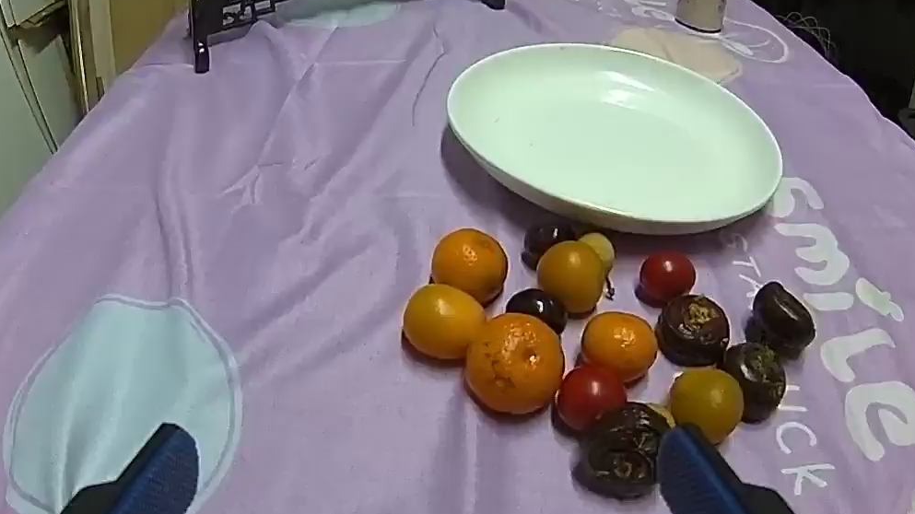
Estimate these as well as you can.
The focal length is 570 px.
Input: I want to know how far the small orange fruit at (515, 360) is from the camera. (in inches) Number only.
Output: 9.4
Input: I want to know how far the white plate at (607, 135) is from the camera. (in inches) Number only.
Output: 16.4
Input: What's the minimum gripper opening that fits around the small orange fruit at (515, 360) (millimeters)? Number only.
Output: 44
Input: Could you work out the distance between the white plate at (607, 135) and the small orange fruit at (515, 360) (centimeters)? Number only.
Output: 25.0
